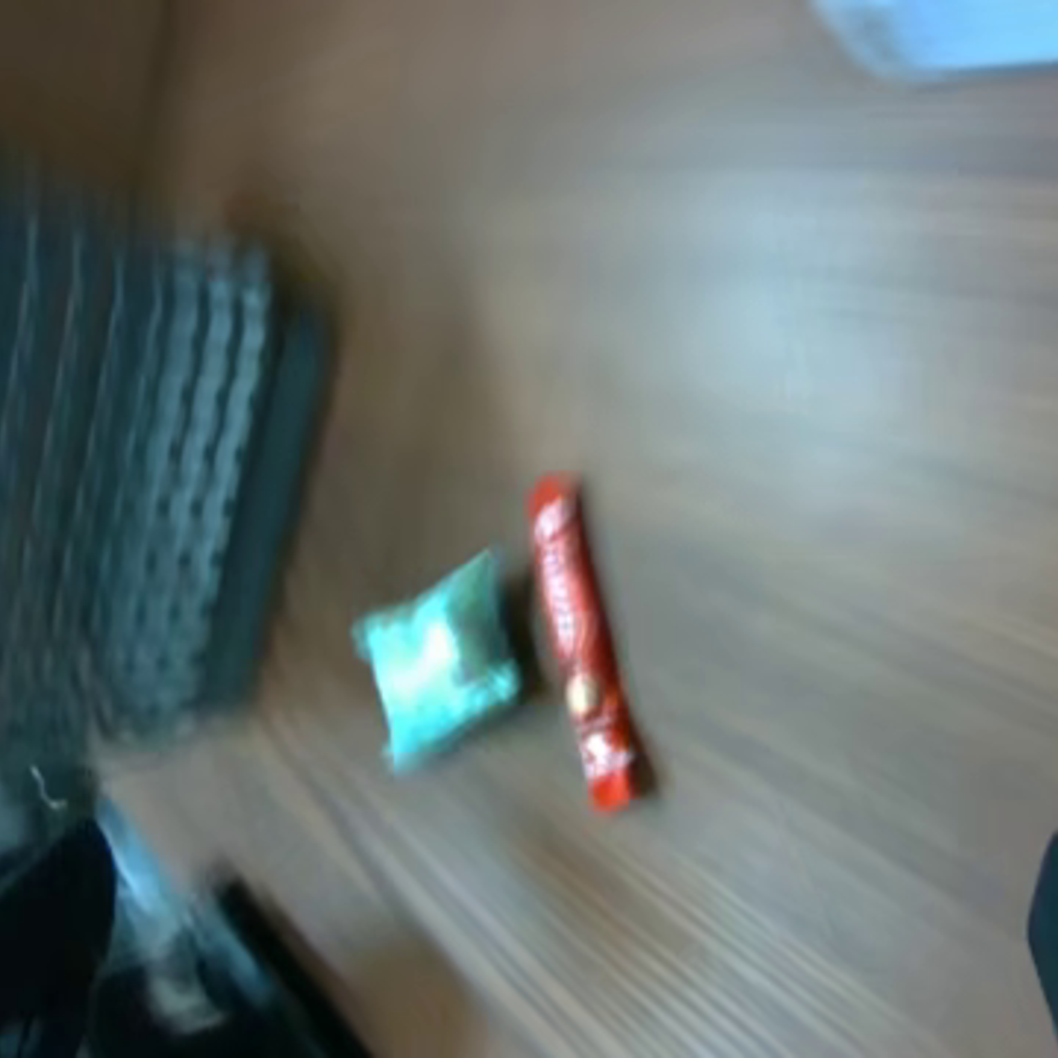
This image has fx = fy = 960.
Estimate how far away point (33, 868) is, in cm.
8.2
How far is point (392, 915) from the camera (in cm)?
55.8
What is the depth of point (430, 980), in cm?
53.1
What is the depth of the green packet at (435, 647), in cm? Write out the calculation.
Real size: about 6.8 cm
Opposite edges: (412, 604), (475, 720)
Size in the image = sqrt((475 - 412)^2 + (720 - 604)^2) = 132 px
Distance from the camera = focal length * real size / size in the image = 960 * 6.8 / 132 = 49.5 cm
